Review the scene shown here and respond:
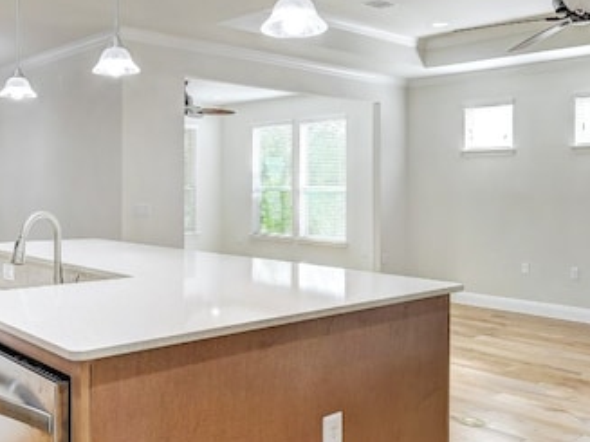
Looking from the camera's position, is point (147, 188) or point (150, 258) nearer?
point (150, 258)

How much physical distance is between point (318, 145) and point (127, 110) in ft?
12.8

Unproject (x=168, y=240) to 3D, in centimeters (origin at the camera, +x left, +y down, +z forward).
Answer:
(108, 17, 550)

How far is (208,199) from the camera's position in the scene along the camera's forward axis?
981cm

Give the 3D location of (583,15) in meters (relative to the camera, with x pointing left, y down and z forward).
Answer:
(-1.75, -1.27, 4.18)

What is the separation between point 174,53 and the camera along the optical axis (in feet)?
17.8

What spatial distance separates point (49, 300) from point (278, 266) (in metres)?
1.00

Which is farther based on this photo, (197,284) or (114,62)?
(114,62)

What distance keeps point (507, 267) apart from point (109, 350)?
6465 millimetres

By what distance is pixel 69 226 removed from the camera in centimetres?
567

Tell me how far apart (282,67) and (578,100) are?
2.88m

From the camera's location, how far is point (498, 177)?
722 centimetres

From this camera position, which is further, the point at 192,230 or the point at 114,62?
the point at 192,230

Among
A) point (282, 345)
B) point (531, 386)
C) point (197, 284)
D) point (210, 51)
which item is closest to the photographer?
point (282, 345)

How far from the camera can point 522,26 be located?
6.14 meters

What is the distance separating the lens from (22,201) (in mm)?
6398

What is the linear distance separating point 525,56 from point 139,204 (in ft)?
13.0

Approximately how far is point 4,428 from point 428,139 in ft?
22.6

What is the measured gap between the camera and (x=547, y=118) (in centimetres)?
683

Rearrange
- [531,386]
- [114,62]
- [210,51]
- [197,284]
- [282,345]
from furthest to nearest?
[210,51] > [531,386] > [114,62] > [197,284] > [282,345]

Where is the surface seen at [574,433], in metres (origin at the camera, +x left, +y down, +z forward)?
(-1.47, 1.13, 3.77)

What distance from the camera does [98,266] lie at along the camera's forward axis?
2738 millimetres

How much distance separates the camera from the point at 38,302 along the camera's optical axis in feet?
5.71
